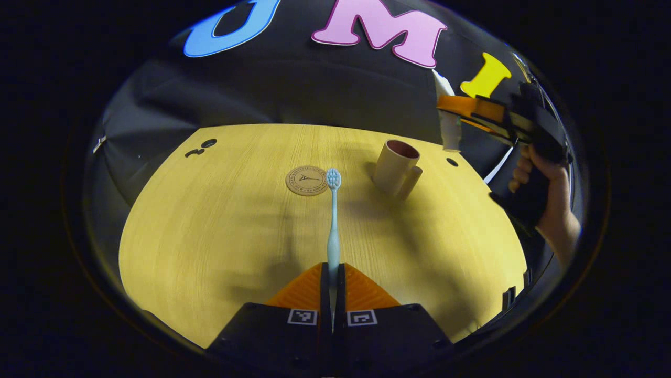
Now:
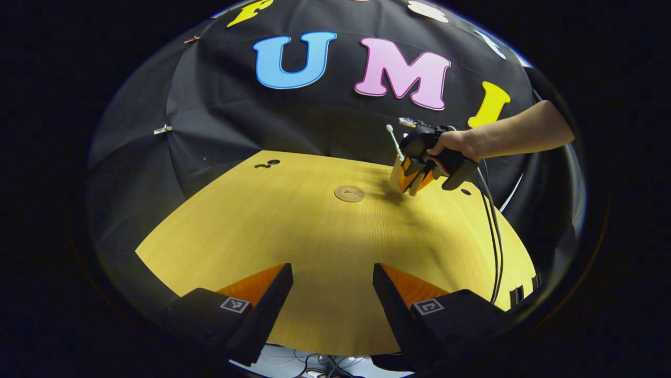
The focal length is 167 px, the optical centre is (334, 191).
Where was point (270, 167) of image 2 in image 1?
[204, 152]
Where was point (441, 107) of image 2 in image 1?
[432, 65]
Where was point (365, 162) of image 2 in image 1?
[329, 126]
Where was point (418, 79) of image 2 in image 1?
[405, 31]
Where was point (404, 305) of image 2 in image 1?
on the gripper
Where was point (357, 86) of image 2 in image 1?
[317, 34]
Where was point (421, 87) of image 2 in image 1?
[408, 41]
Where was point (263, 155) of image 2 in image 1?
[199, 136]
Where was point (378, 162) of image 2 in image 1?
[346, 125]
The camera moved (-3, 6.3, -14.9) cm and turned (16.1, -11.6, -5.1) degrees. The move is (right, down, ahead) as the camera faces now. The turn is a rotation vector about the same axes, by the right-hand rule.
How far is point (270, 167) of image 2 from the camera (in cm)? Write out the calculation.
In image 1: (204, 152)
Lens distortion: too large to triangulate
Estimated depth ≈ 58.8 cm
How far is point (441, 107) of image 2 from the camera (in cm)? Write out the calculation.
In image 1: (432, 65)
Lens distortion: too large to triangulate
Estimated depth ≈ 48.5 cm
